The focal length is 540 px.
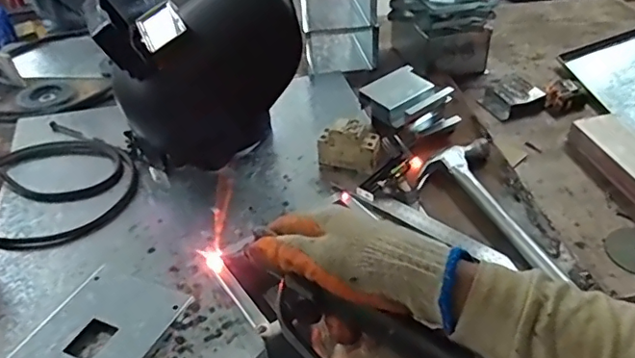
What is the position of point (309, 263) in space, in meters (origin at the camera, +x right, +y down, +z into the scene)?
(-0.006, 0.061, 0.394)

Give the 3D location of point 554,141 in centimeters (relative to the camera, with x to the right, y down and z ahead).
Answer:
(38.1, -6.0, 85.6)

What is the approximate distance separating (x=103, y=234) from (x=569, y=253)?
1.951 ft

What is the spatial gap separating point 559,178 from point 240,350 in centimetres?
52.0

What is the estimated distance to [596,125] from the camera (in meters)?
0.82

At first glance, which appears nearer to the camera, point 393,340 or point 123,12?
point 393,340

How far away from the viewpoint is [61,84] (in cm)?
107.4

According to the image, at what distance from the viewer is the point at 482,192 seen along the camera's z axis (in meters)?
0.72

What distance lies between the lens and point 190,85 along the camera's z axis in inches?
30.46

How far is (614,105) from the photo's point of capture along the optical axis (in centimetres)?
90.3

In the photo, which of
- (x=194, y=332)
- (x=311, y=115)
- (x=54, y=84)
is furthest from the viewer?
(x=54, y=84)

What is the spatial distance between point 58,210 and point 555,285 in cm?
65.7

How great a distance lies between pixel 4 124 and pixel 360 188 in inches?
25.05

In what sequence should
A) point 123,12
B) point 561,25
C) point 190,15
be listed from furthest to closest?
point 123,12
point 561,25
point 190,15

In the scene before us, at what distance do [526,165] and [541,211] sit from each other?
12.5 centimetres

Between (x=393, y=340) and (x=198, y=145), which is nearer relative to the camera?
(x=393, y=340)

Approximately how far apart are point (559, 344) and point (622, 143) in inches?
21.37

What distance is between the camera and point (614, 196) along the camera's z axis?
29.55 inches

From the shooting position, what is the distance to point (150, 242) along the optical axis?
712mm

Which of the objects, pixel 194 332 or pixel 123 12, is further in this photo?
pixel 123 12

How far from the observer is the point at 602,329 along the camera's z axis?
0.33m

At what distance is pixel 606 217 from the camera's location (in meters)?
0.72

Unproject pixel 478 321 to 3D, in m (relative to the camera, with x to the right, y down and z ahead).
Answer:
(0.110, 0.098, 0.364)
